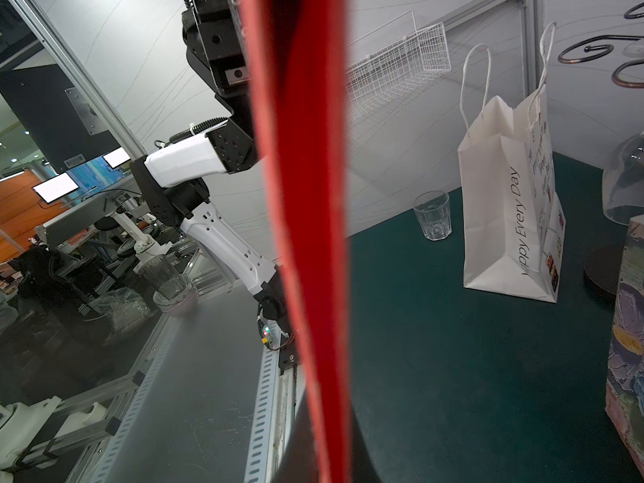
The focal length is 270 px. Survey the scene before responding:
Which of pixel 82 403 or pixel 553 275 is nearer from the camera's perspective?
pixel 553 275

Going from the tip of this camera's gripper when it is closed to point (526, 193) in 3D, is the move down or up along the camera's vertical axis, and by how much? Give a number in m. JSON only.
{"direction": "up", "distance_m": 0.112}

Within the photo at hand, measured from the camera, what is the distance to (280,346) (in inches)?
23.14

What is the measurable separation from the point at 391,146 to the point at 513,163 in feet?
1.367

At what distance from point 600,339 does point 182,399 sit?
0.772 m

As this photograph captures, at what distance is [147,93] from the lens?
0.666 metres

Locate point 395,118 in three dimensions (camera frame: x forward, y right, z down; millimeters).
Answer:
(728, 200, -310)

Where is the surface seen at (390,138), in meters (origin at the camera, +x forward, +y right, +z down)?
(0.752, 0.192, -0.267)

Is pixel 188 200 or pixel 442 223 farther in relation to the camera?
pixel 442 223

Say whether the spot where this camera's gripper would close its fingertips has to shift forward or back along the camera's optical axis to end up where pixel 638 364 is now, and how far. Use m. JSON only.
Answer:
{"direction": "forward", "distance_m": 0.151}

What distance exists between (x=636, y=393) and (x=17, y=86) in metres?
1.175

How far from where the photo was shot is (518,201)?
400 mm

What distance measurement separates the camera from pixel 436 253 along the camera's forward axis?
0.648m

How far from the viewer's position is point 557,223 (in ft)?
1.625

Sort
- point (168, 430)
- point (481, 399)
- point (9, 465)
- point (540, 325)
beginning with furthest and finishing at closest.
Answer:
point (9, 465) → point (168, 430) → point (540, 325) → point (481, 399)

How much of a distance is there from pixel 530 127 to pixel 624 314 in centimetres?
24.6

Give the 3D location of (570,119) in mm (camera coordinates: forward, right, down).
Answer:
(667, 617, -282)

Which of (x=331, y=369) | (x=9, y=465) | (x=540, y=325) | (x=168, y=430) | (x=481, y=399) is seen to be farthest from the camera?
(x=9, y=465)

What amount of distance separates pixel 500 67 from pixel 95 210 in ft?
3.956

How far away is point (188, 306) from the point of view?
0.859 m

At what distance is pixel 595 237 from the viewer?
0.511m

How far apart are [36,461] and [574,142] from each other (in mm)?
1474

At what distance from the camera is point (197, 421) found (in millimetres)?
557

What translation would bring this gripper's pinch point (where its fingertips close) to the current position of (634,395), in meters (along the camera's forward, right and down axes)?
(0.168, 0.301, 0.091)

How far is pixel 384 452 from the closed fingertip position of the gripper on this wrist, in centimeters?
38.5

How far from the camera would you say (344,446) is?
66 millimetres

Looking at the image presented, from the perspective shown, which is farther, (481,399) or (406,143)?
(406,143)
